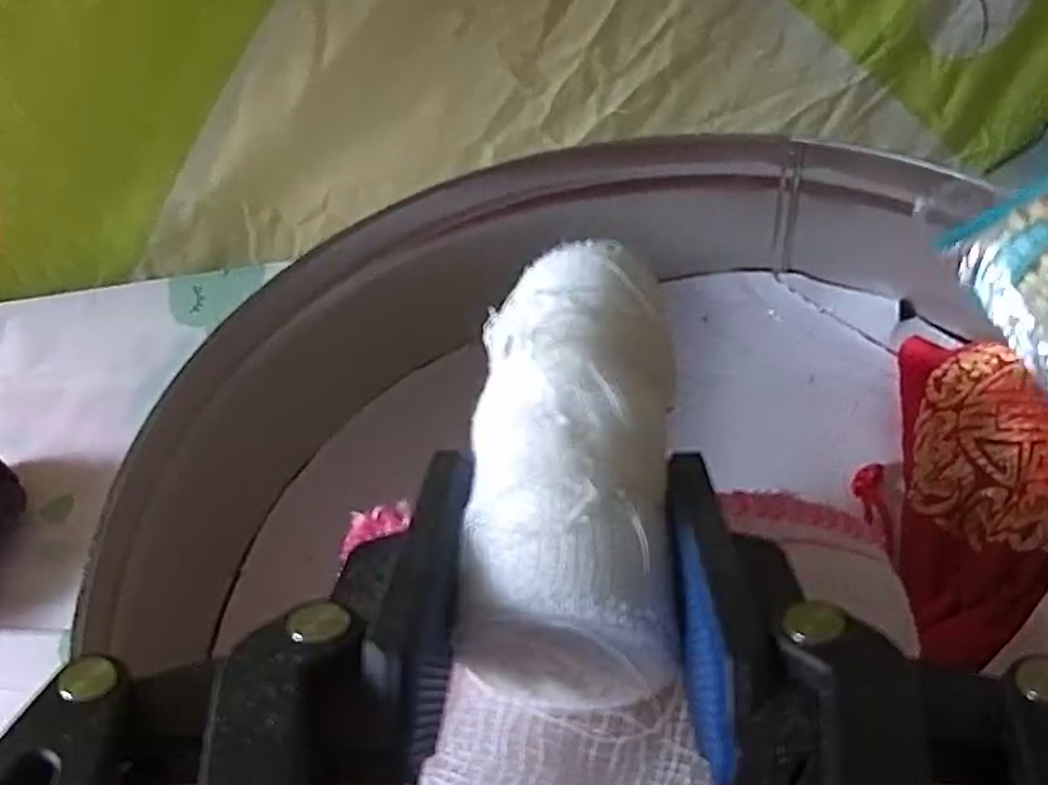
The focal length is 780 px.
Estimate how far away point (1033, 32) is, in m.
0.284
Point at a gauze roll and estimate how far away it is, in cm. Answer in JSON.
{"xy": [562, 614], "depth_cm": 8.8}
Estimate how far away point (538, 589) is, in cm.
9.0
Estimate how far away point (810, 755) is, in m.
0.066
